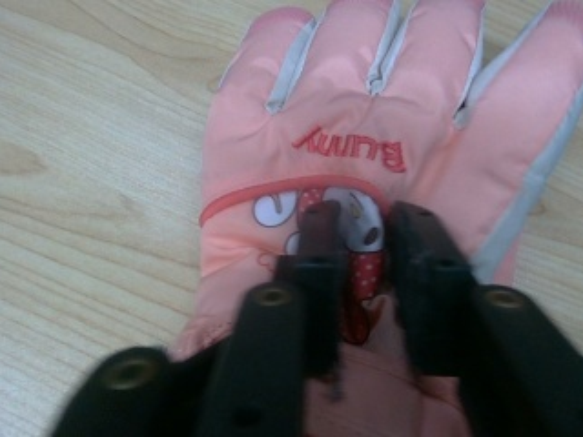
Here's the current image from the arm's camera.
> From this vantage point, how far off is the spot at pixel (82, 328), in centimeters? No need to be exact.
12cm
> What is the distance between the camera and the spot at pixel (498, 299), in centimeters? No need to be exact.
7cm
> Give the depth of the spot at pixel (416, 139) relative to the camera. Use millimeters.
99mm
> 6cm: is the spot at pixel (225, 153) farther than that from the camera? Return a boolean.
true
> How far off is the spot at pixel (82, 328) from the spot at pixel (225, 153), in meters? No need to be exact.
0.07m
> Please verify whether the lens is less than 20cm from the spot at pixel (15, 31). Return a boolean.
true
